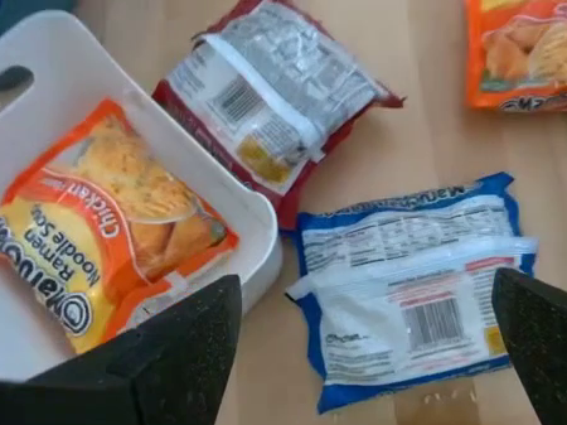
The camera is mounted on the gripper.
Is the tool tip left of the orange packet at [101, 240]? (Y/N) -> N
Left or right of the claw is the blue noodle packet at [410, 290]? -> right
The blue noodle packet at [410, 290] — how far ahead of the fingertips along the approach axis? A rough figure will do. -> ~10 cm
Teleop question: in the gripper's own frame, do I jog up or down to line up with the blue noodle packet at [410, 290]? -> down
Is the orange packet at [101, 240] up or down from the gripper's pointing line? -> down
